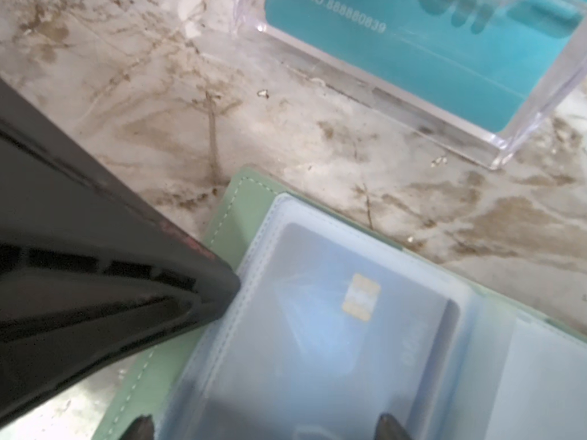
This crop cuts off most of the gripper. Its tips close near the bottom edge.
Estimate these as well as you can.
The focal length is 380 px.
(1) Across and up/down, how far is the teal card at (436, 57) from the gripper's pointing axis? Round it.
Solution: 5 cm right and 8 cm up
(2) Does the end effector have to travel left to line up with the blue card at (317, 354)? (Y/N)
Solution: N
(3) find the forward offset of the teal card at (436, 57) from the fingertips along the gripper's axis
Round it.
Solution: 6 cm
